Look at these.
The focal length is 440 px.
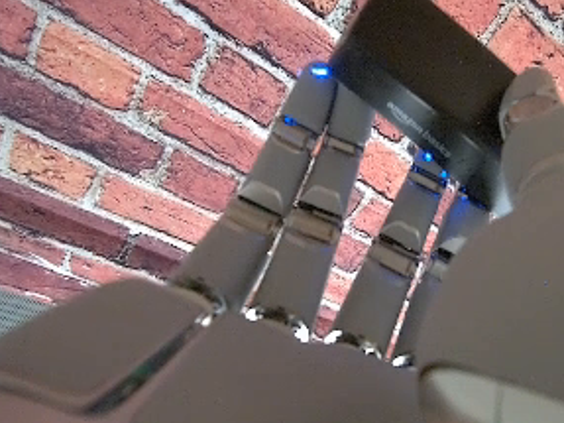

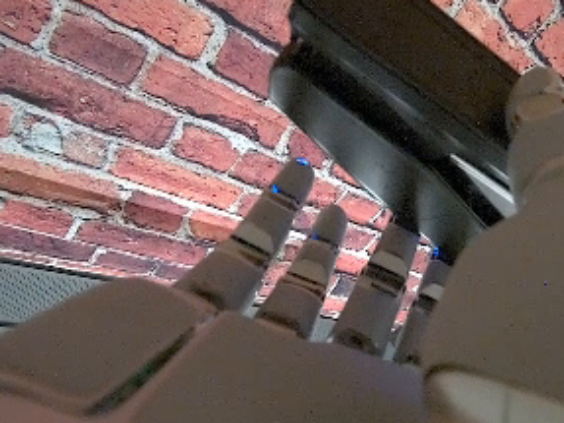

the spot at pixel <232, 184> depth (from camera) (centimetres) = 73.0
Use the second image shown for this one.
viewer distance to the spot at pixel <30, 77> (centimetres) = 58.4
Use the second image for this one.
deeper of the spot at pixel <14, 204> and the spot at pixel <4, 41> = spot at pixel <14, 204>
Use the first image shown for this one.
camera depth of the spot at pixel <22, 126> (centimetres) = 57.8
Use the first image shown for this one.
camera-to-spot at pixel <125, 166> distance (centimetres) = 59.0
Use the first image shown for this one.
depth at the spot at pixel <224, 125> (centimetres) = 54.5
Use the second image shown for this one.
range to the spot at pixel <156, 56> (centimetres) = 58.0
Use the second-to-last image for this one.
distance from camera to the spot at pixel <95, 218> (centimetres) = 64.7
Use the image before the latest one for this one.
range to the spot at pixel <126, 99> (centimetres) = 54.1
